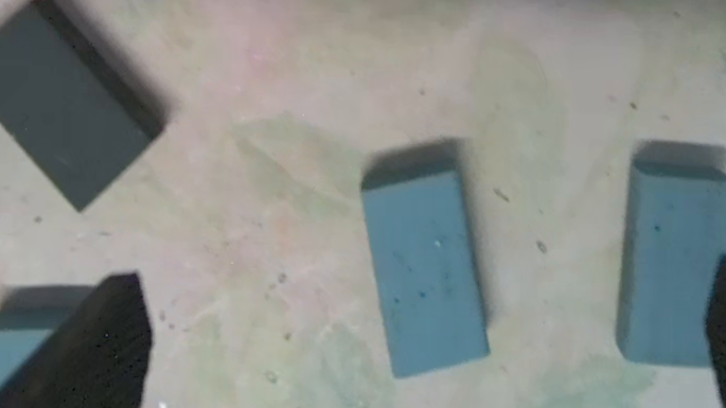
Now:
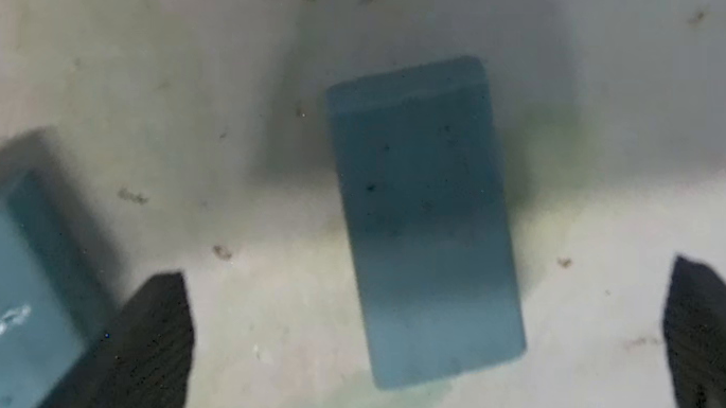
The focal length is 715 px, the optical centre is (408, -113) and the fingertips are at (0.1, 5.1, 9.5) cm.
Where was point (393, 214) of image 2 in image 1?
[664, 249]
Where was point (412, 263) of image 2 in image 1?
[667, 284]
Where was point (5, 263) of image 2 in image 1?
[448, 209]
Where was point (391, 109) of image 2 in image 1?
[677, 184]
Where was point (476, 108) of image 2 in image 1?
[724, 199]
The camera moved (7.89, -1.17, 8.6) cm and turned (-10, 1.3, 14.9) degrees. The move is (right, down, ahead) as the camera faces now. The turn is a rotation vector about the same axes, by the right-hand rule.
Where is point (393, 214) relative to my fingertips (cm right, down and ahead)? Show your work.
In image 1: (664, 249)
Lens distortion: small
With the camera's turn undone = (664, 249) rotated by (10, -1.3, -14.9) degrees = (694, 34)
Shift in x = 694 - 393 = 301 px
Pixels from centre = 694 - 408 = 286 px
Depth = (focal length * move right - pixels from centre * move ahead) / shift = (715 * 7.89 - 286 * 8.6) / 301 = (5641.35 - 2459.6) / 301 = 3181.75 / 301 = 10.6 cm
Right of the camera ~ -0.2 cm
Down from the camera ~ 4.5 cm
From the fingertips = (right, down, depth) - fingertips = (-0.2, 4.5, 10.6) - (0.1, 5.1, 9.5) = (-0.3, -0.6, 1.1) cm
Between the fingers? maybe
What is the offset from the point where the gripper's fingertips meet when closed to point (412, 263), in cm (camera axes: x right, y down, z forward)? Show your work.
In image 1: (667, 284)
Lens distortion: small
With the camera's turn undone = (667, 284) rotated by (10, -1.3, -14.9) degrees = (703, 63)
Shift in x = 703 - 412 = 291 px
Pixels from centre = 703 - 408 = 295 px
Depth = (focal length * move right - pixels from centre * move ahead) / shift = (715 * 7.89 - 295 * 8.6) / 291 = (5641.35 - 2537) / 291 = 3104.35 / 291 = 10.7 cm
Right of the camera ~ 0.1 cm
Down from the camera ~ 5.2 cm
From the fingertips = (right, down, depth) - fingertips = (0.1, 5.2, 10.7) - (0.1, 5.1, 9.5) = (0.0, 0.1, 1.2) cm
Between the fingers? maybe
